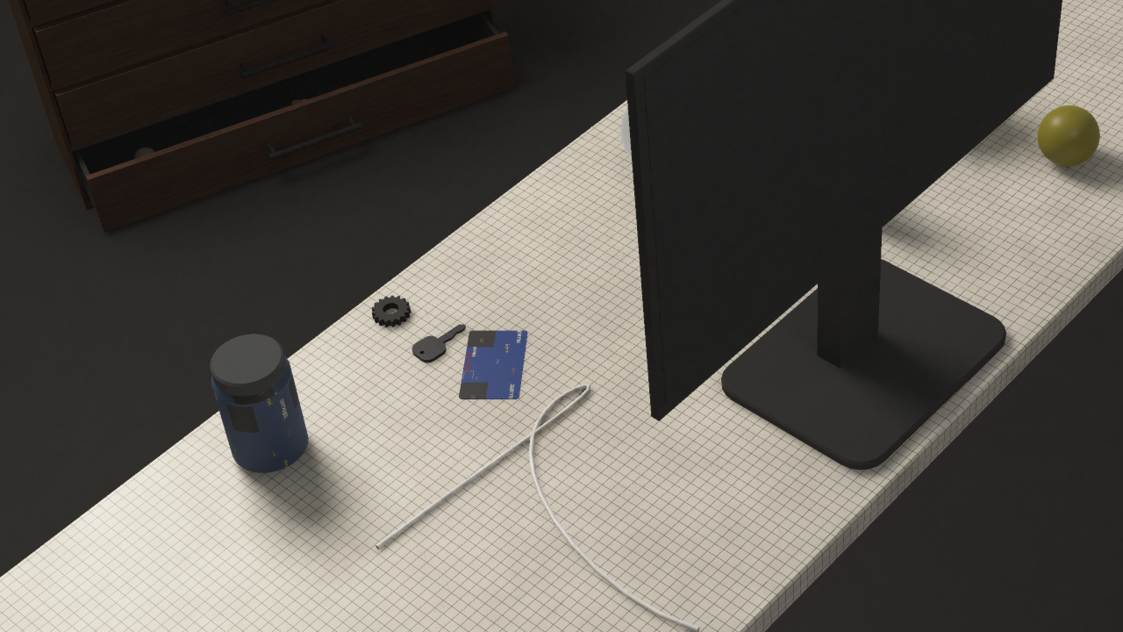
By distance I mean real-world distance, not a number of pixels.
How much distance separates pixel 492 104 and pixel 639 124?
222.4cm

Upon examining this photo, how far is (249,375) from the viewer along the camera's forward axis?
5.398ft

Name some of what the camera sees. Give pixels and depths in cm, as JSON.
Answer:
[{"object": "monitor", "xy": [807, 200], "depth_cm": 153.5}, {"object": "ball", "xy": [1069, 135], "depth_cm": 187.6}]

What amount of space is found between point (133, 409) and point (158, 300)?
242 millimetres

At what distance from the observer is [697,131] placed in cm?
137.4

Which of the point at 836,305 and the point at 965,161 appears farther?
the point at 965,161

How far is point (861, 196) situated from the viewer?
160.0cm

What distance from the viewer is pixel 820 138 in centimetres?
150.7

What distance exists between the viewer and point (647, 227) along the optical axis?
4.533 feet

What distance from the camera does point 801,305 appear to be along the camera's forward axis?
1796 mm

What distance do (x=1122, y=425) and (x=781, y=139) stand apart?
156.3 centimetres

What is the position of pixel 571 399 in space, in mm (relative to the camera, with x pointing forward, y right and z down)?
(1749, 9, 74)

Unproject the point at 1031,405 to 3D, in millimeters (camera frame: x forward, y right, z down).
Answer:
(2901, 686, 130)

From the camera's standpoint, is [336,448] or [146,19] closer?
[336,448]

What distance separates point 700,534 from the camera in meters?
1.628

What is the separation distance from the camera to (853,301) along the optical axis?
1696 millimetres

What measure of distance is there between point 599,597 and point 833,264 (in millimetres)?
329

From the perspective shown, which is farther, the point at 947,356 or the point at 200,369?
the point at 200,369
